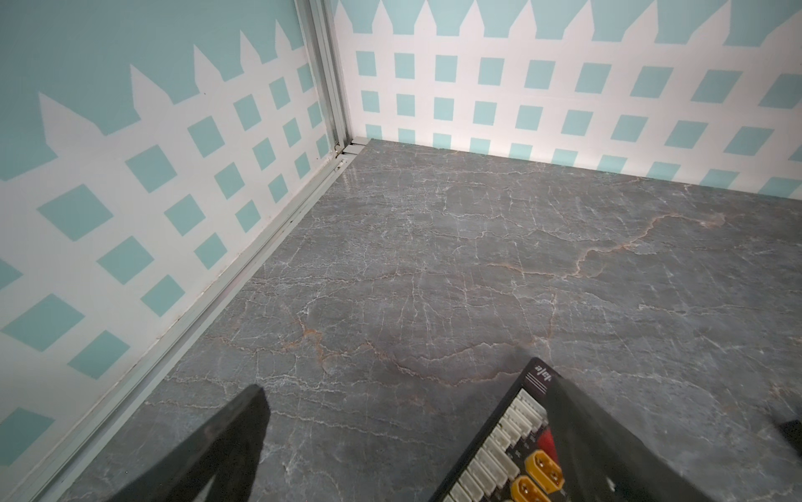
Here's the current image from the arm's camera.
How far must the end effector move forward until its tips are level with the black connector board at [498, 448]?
2.9 centimetres
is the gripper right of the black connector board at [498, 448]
no
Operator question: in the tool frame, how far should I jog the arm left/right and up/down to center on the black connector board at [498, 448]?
right by 5.2 centimetres / down by 7.8 centimetres
